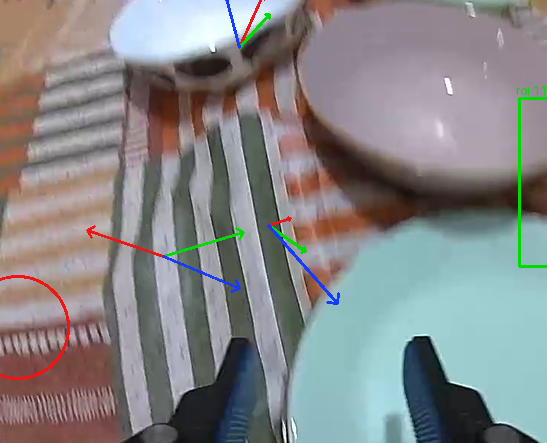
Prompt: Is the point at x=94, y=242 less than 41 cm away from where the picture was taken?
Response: yes

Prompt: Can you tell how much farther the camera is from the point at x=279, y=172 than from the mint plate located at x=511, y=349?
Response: Just about 5.0 cm.

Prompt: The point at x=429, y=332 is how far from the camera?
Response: Estimated at 19.3 cm.

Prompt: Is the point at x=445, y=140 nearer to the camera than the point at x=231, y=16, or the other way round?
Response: The point at x=445, y=140.

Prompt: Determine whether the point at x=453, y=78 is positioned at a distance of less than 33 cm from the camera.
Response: yes

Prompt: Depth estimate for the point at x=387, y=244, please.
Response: The point at x=387, y=244 sits about 20.3 cm away.

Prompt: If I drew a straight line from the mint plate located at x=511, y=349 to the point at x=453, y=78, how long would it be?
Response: Close to 16.8 cm.

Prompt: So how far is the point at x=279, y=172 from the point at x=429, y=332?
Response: Best guess: 10.9 cm.

